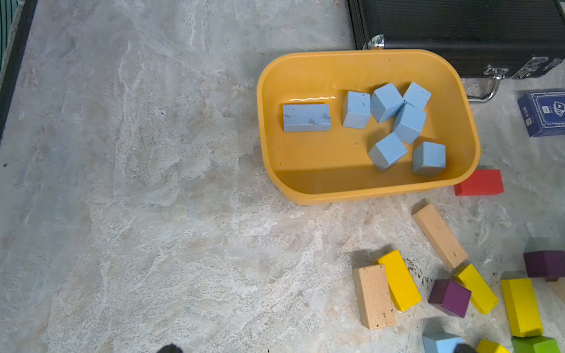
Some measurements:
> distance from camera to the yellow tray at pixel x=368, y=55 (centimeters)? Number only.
32.2
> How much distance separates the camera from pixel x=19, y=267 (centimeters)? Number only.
30.8
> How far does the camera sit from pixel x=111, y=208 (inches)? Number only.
12.9
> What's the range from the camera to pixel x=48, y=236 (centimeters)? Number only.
31.9
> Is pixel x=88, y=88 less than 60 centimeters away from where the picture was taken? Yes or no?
yes
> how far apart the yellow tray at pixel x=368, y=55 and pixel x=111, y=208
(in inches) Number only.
13.3
